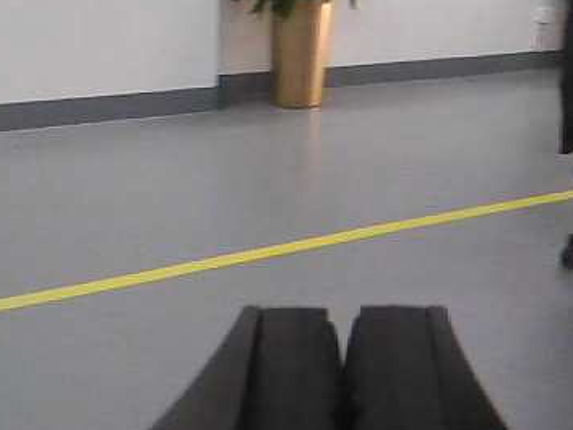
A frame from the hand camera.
1. What's the camera-distance offset of the spot at pixel (278, 51) beyond the spot at pixel (440, 354)? (in m) Return JSON.
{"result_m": 3.63}
2. What's the camera-distance offset of the spot at pixel (124, 96) beyond the spot at pixel (516, 218)? (in m) Return JSON.
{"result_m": 0.82}
3. What's the camera-distance offset of the spot at pixel (73, 174) beyond the spot at pixel (567, 305)? (in m) Return JSON.
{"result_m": 0.79}
4. What's the camera depth reading for the spot at pixel (437, 268)? (in m) Return JSON.
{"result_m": 2.27}
5. Tell me the distance between the spot at pixel (567, 305) and the spot at pixel (437, 268). (in m) Return JSON.
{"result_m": 0.36}
